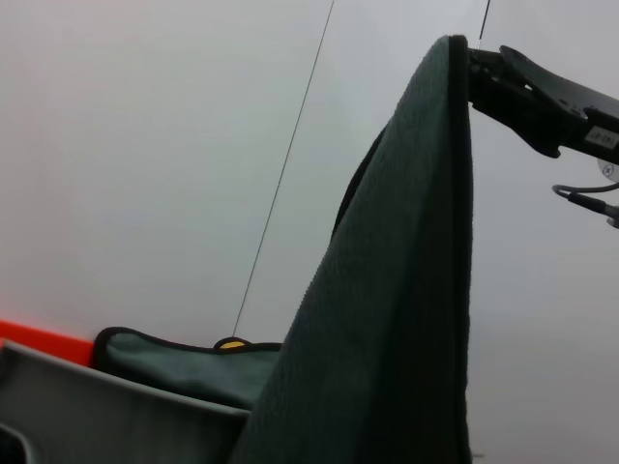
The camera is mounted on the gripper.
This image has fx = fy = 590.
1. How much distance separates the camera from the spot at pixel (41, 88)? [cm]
Approx. 45.4 centimeters
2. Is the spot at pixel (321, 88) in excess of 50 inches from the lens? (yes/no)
No
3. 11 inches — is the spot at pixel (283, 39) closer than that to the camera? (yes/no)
No
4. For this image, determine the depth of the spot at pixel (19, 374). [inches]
Approx. 10.8 inches
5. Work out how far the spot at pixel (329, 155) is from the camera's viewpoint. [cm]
Approx. 71.3 centimeters
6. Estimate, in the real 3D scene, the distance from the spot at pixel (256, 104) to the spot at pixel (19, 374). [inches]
Approx. 16.1 inches
